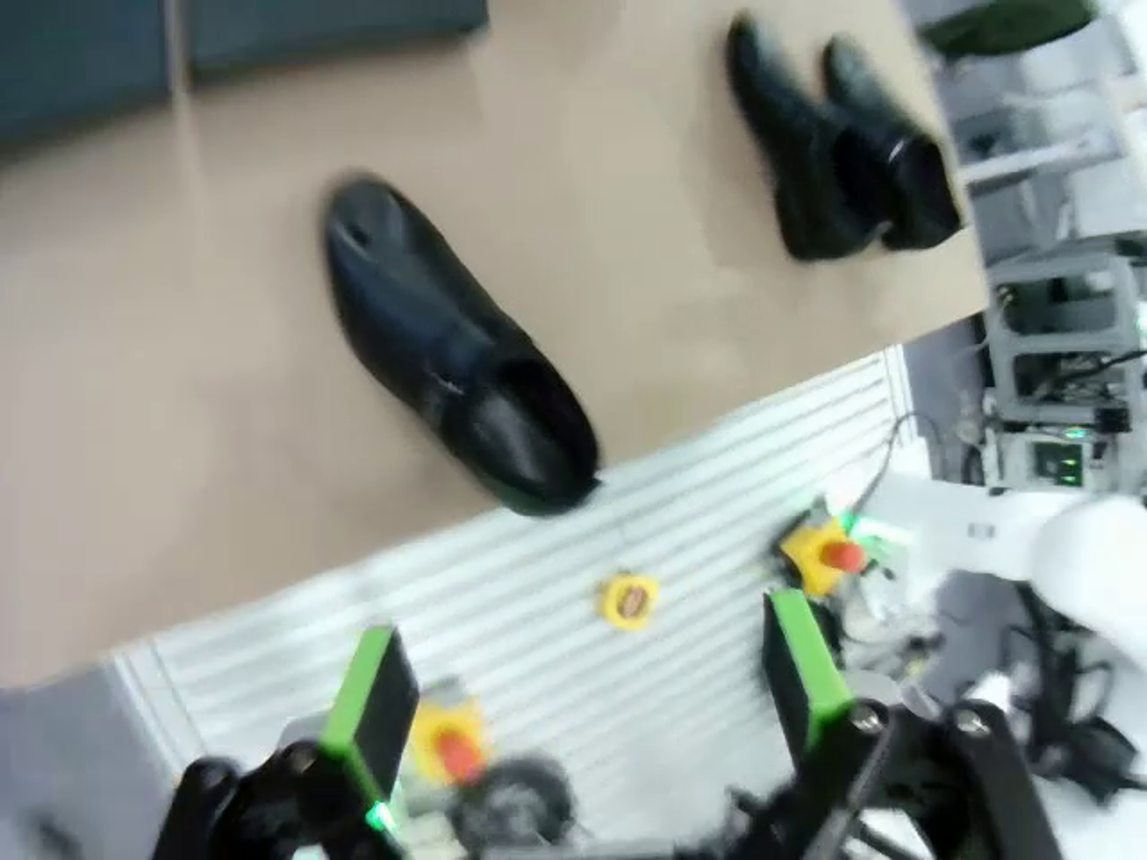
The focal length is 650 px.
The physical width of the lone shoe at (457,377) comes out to 85 mm.
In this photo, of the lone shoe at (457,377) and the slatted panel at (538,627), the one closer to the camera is the lone shoe.
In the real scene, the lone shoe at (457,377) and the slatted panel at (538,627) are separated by 361 mm, point to point.
